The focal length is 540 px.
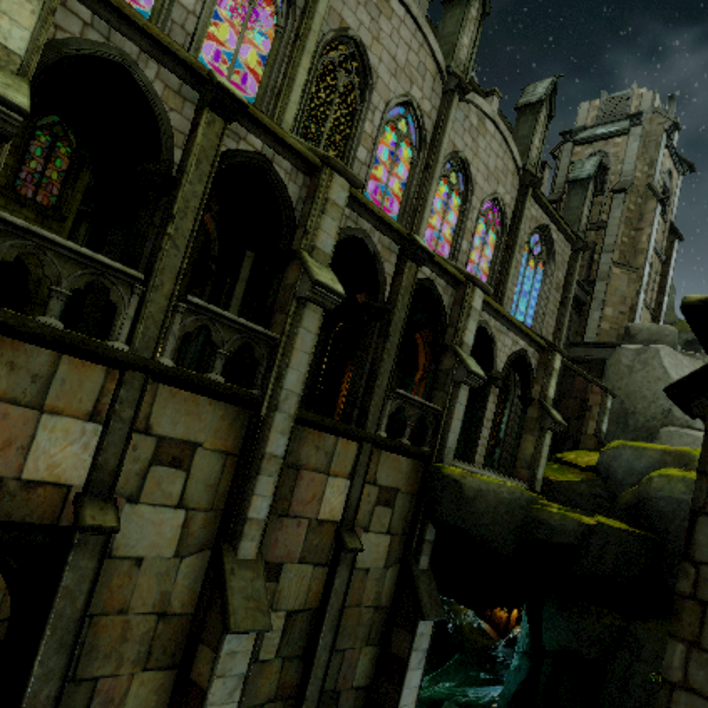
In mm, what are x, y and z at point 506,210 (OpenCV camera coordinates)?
(6673, -6139, 23495)

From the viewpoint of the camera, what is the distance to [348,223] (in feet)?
44.1

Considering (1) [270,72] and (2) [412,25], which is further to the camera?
(2) [412,25]

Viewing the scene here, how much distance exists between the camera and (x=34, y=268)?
26.0m

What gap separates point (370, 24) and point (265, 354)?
1217cm

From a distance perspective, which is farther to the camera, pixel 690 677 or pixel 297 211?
pixel 297 211

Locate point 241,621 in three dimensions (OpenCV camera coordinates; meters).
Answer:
(-2.05, 4.96, 9.62)

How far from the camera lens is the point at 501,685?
69.1 ft

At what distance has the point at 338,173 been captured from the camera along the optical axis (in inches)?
483

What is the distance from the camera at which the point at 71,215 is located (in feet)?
88.1

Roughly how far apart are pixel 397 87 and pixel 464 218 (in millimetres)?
5313

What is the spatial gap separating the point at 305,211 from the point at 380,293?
3.00 meters

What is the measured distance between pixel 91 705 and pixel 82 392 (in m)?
5.41

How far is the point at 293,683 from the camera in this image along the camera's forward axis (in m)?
12.0

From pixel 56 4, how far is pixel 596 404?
23211 millimetres

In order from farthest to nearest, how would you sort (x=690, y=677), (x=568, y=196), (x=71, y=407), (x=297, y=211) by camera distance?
(x=568, y=196) → (x=297, y=211) → (x=71, y=407) → (x=690, y=677)

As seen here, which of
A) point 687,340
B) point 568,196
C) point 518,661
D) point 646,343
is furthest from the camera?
point 687,340

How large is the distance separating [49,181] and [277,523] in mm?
23877

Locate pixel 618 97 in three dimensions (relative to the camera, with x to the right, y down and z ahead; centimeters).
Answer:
(1670, -1591, 3417)

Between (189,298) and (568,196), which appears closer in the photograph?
(189,298)

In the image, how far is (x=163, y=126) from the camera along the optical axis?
1024 centimetres

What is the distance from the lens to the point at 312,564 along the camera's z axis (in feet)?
40.5

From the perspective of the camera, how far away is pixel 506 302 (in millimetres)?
22888
